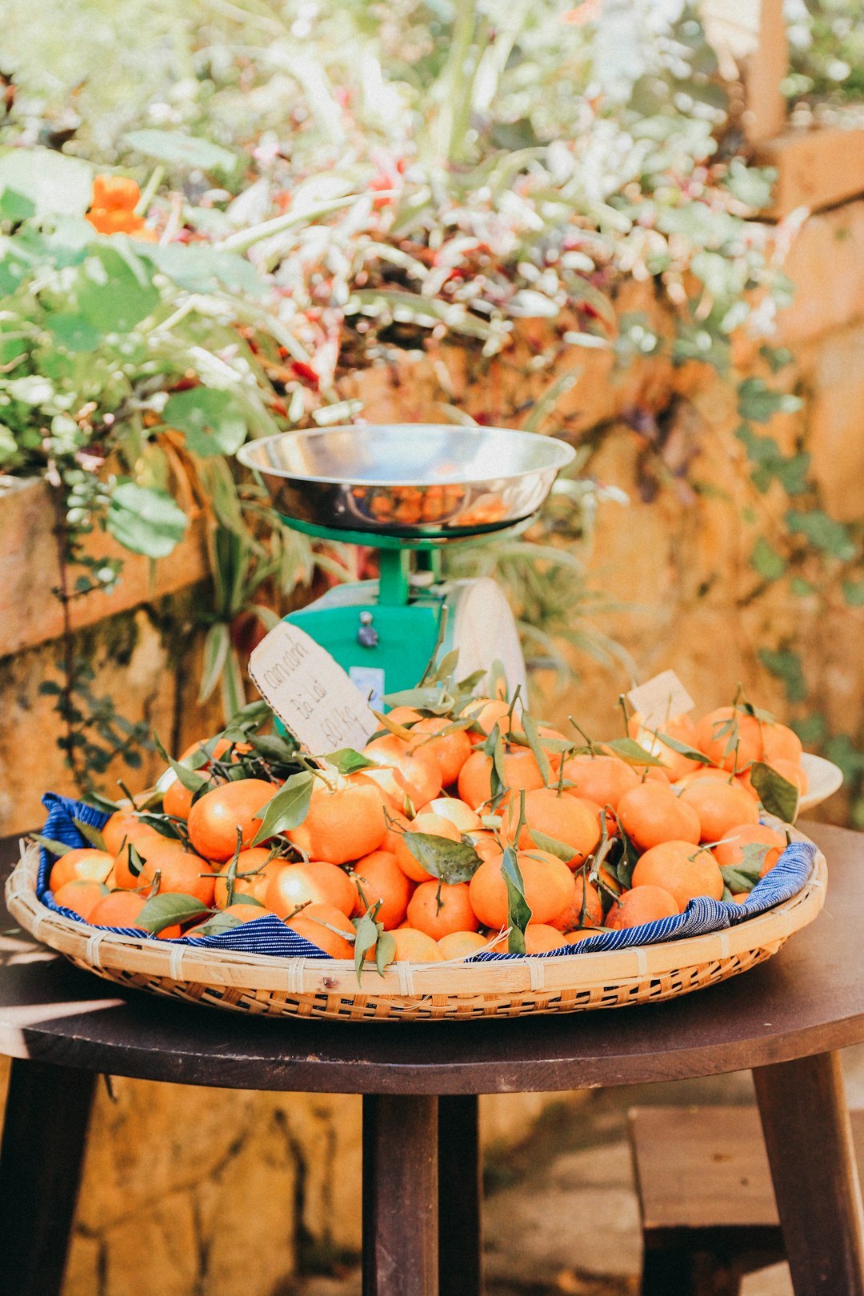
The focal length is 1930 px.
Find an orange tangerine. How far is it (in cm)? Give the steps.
Pixel: (535, 884)
Edges: (470, 896), (574, 880)
Size in pixels = sqrt((574 - 470)**2 + (896 - 880)**2) = 105 px
Physical size ~ 5.9 cm
Distance from the camera = focal length * physical size / size in pixels = 1930 * 5.9 / 105 = 108.4 cm
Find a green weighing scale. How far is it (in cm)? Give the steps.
Pixel: (408, 538)
Edges: (374, 424), (460, 673)
Size in pixels = sqrt((460 - 374)**2 + (673 - 424)**2) = 263 px
Physical size ~ 20.1 cm
Distance from the camera = focal length * physical size / size in pixels = 1930 * 20.1 / 263 = 147.5 cm
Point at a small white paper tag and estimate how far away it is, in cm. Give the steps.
Pixel: (310, 691)
Edges: (263, 639), (360, 746)
Size in pixels = sqrt((360 - 263)**2 + (746 - 639)**2) = 144 px
Physical size ~ 9.2 cm
Distance from the camera = focal length * physical size / size in pixels = 1930 * 9.2 / 144 = 123.3 cm
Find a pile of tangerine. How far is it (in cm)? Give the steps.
Pixel: (469, 813)
Edges: (50, 880), (801, 787)
Size in pixels = sqrt((801 - 50)**2 + (880 - 787)**2) = 757 px
Physical size ~ 44.9 cm
Distance from the camera = focal length * physical size / size in pixels = 1930 * 44.9 / 757 = 114.5 cm
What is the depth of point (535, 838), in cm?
111.7
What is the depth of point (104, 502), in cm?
160.2
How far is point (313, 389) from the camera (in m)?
1.919
